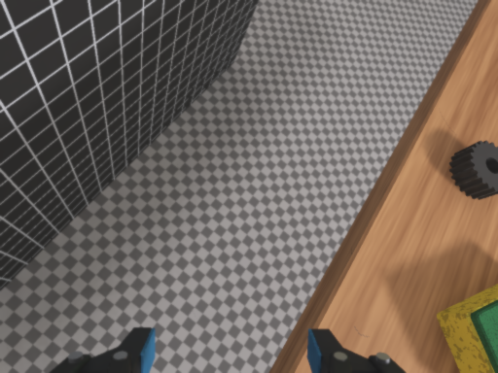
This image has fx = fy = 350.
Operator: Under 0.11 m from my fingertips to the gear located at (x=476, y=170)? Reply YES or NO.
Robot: NO
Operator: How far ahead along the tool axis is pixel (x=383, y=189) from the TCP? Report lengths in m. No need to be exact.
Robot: 0.12 m.
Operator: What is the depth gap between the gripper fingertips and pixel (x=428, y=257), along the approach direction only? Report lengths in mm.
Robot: 97 mm from the fingertips.
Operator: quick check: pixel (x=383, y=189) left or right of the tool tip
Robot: Right!
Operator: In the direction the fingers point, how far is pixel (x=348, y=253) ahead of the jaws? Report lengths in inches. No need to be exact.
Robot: 4 in along the approach axis.
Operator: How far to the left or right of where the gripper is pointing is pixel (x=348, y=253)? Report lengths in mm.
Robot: Roughly 78 mm to the right.
